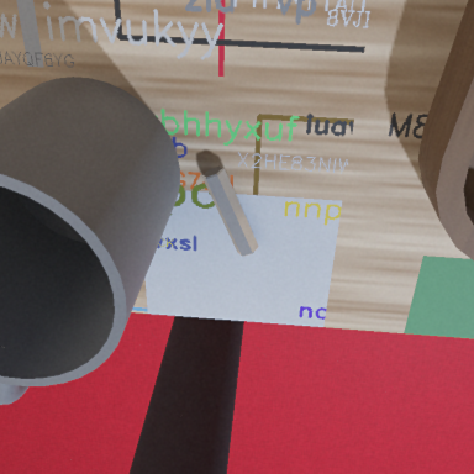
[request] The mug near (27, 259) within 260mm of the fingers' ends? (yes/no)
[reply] Yes.
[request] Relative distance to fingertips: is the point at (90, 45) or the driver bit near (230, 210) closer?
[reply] driver bit near (230, 210)
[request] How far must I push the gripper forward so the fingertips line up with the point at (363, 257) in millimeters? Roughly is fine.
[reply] 119
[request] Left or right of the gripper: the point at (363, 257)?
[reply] right
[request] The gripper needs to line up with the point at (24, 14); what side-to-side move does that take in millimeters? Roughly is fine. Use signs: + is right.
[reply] -56
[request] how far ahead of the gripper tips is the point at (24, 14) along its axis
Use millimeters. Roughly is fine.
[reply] 121
